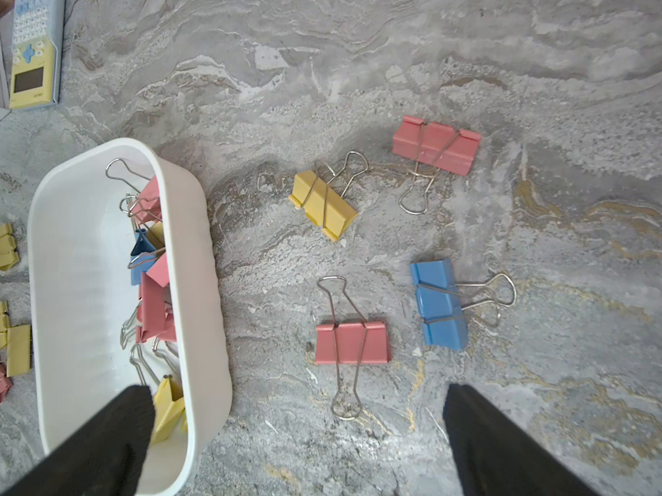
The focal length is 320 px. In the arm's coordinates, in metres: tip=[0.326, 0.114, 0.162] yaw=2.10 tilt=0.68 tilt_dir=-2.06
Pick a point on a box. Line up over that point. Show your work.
Box: pixel (79, 283)
Going straight down, the gripper lands at: (385, 314)
Error right in the picture ≈ -0.283 m
Error up in the picture ≈ 0.013 m
Picture right, in the arm's axes = (cos(yaw), sin(yaw)) = (cos(2.10), sin(2.10)) = (-0.505, 0.863)
Picture up, in the arm's axes = (-sin(yaw), cos(yaw)) = (-0.863, -0.505)
Move = error right * picture right + error up * picture up = -0.283 * (-0.505, 0.863) + 0.013 * (-0.863, -0.505) = (0.132, -0.251) m
Goal = tip + move = (0.326, 0.114) + (0.132, -0.251) = (0.458, -0.137) m
Distance to move = sqrt(0.132^2 + (-0.251)^2) = 0.284 m
Lined up already (within 0.02 m)? 0.284 >= 0.02, so no
